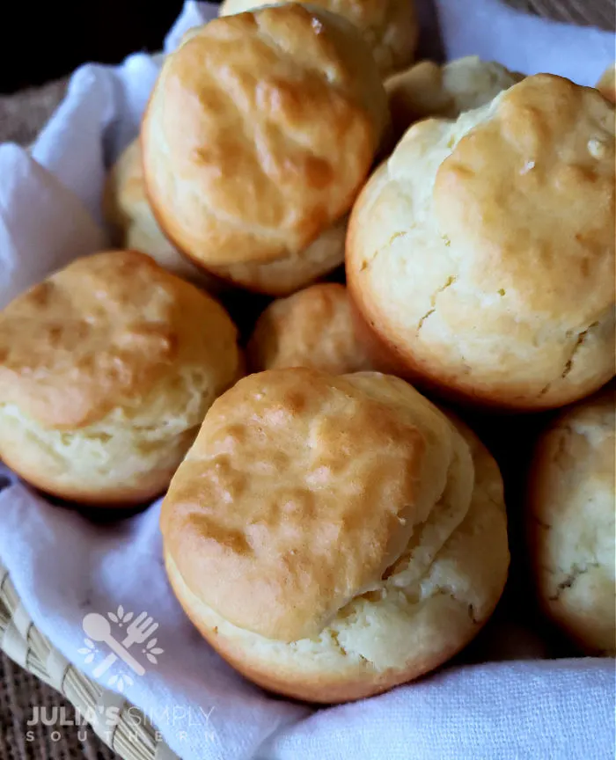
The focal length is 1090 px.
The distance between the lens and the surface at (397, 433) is 205 mm.
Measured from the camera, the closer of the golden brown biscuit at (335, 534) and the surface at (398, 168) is the golden brown biscuit at (335, 534).
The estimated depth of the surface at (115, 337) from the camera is 237 mm.
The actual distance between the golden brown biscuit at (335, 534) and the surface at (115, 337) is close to 73 mm.
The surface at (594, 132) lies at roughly 211 mm from the camera.
